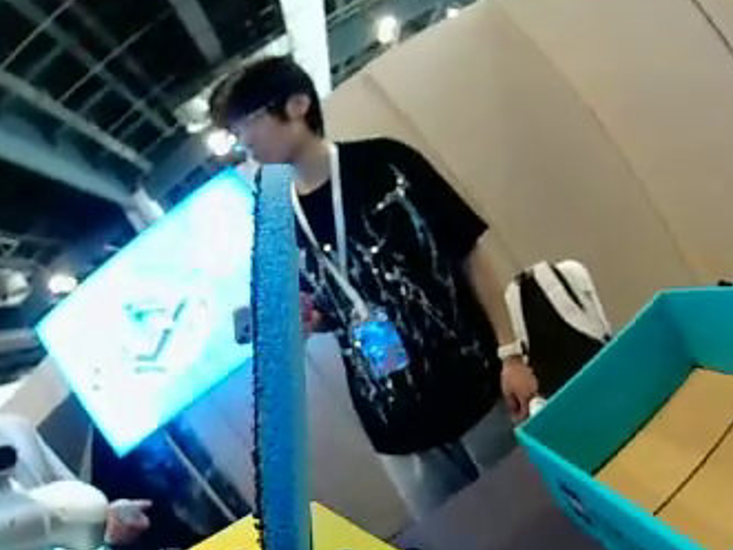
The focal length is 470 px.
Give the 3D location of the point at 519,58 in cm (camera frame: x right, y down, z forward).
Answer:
(71.9, -99.1, 189.7)

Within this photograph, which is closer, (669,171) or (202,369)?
(202,369)

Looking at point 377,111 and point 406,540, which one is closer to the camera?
point 406,540

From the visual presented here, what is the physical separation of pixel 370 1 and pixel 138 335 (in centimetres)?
616.2

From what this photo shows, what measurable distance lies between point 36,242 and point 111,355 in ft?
17.658

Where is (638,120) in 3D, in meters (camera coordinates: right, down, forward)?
(1.245, -0.721, 1.776)

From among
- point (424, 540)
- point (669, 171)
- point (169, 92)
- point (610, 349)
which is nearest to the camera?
point (610, 349)

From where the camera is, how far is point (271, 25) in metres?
5.691

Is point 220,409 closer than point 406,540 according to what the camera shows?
No

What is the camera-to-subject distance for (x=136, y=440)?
1552 millimetres

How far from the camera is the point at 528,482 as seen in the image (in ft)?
2.111

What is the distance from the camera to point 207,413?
1937mm

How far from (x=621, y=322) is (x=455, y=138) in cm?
109.6

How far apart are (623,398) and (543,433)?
13.2cm

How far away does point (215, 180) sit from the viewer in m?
1.681

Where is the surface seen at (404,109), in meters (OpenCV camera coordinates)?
(0.174, -0.701, 1.901)

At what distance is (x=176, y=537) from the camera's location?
175.5 cm

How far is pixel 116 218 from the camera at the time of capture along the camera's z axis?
18.630ft

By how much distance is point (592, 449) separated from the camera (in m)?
0.543

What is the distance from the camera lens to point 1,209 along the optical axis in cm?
467.5

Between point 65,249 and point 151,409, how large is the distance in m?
5.397

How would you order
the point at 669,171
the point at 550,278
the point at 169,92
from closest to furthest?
1. the point at 550,278
2. the point at 669,171
3. the point at 169,92

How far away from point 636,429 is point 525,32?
1.941 metres
